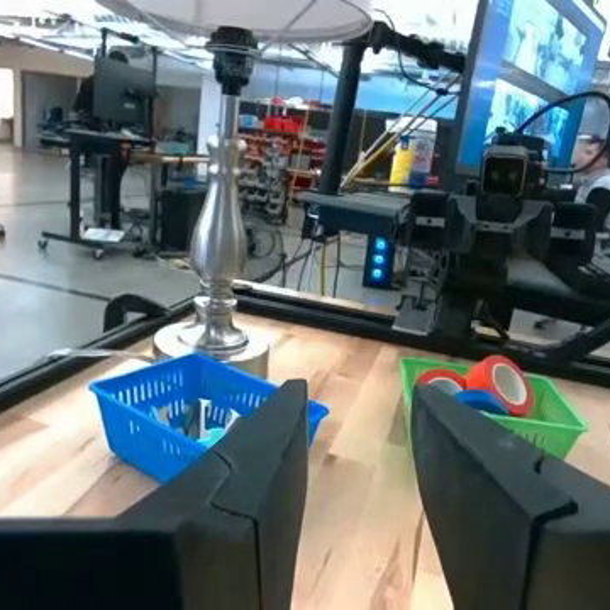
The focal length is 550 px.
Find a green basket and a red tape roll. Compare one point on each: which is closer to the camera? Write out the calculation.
Green basket: at (553, 426), depth ≈ 44.3 cm
Red tape roll: at (497, 375), depth ≈ 52.8 cm
Comparison: 44.3 < 52.8
Closer: green basket
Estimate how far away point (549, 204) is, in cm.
57.7
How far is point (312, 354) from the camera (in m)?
0.62
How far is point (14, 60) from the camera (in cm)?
429.6
